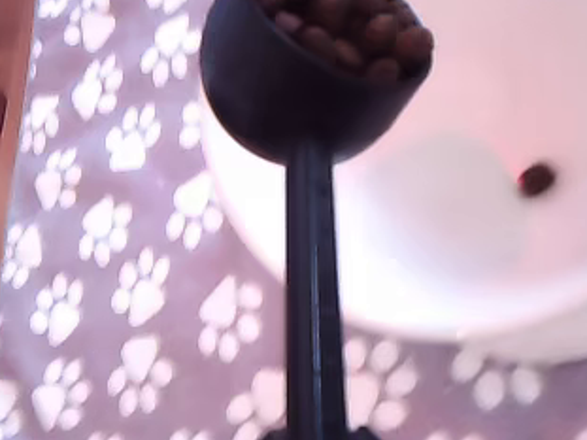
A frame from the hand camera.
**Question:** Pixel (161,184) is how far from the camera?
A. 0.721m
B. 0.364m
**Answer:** B

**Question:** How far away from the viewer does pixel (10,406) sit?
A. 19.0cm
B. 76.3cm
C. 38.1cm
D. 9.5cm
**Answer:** C

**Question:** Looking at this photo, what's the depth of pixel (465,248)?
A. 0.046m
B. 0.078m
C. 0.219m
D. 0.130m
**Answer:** C

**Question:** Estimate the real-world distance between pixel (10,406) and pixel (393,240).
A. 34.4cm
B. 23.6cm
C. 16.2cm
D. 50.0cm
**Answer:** B

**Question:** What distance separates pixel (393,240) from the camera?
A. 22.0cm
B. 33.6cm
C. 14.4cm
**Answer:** A

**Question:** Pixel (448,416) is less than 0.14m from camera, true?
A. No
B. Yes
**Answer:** A

